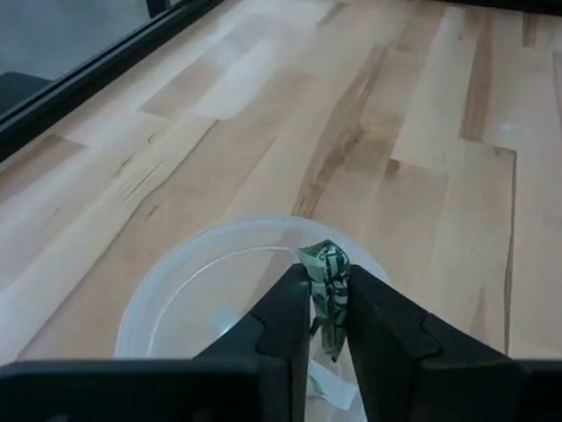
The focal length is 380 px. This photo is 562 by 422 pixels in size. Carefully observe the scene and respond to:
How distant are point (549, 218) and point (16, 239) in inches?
14.90

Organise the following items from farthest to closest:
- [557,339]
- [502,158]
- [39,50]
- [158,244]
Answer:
[39,50] → [502,158] → [158,244] → [557,339]

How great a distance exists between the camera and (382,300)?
80 mm

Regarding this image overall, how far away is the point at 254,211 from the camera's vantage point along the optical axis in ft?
0.909

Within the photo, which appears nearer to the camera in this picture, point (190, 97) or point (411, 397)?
point (411, 397)

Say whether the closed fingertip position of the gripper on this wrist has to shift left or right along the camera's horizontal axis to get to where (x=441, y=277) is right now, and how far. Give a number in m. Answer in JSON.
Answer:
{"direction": "right", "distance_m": 0.088}

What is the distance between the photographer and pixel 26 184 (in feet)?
1.000

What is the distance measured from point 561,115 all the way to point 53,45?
9.201 ft

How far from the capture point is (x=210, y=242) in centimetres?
26.0

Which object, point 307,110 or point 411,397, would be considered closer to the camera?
point 411,397

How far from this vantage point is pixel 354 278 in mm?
94

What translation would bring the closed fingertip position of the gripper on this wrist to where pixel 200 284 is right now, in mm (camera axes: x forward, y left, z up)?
(128, 63, -26)

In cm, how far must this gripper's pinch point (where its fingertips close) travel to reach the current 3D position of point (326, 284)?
0.9

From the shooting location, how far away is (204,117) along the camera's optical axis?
0.363 m

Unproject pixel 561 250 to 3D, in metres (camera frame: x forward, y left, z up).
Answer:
(0.246, -0.188, -0.026)

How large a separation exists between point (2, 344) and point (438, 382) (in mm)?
250

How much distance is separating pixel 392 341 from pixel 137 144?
320 mm

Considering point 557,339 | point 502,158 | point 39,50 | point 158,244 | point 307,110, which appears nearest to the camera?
point 557,339

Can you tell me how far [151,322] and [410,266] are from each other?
16.2 centimetres

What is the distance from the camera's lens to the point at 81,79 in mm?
376

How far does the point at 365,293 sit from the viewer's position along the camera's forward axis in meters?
0.084

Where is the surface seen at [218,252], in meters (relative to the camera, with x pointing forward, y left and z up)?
(0.253, 0.041, -0.028)

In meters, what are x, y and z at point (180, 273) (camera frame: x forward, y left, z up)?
(0.244, 0.064, -0.040)

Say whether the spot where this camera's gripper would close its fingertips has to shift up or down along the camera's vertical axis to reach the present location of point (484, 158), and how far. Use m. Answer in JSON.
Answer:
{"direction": "up", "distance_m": 0.064}

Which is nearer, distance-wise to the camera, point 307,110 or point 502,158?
point 502,158

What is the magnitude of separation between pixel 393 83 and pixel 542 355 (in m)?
0.291

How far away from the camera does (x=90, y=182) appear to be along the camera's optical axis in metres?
0.307
